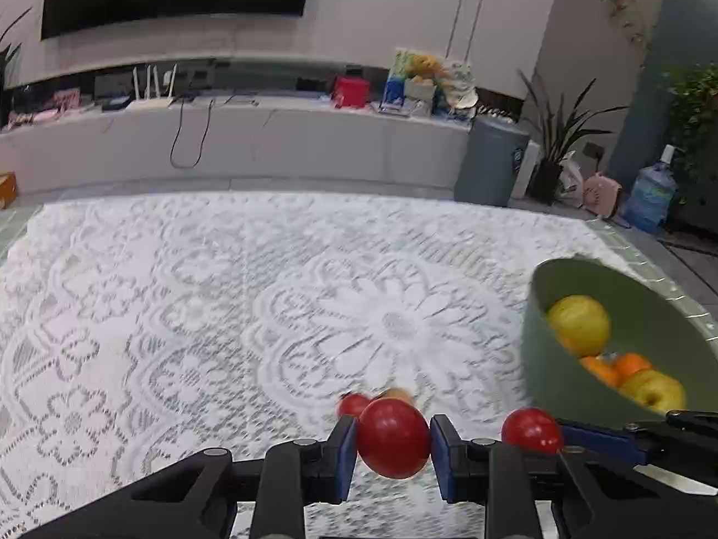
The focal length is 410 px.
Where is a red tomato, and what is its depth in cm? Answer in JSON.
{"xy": [394, 438], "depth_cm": 14.2}
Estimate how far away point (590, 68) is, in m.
1.793
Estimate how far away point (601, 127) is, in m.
2.057
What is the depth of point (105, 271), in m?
0.337
